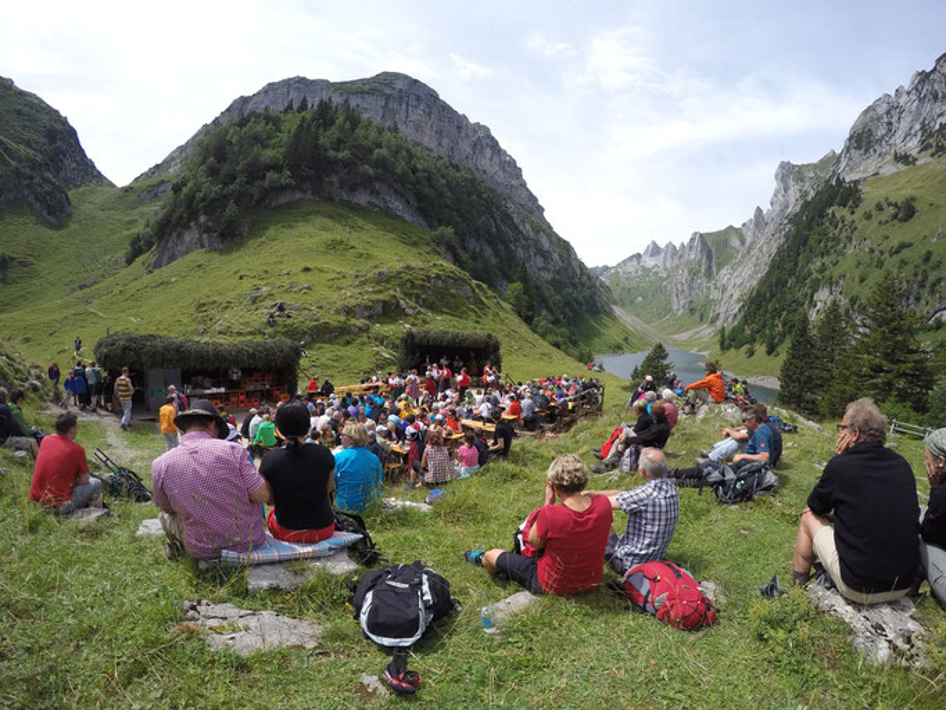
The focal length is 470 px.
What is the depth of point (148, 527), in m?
5.562
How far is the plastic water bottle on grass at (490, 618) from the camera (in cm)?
403.9
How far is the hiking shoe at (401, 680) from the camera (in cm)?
321.3
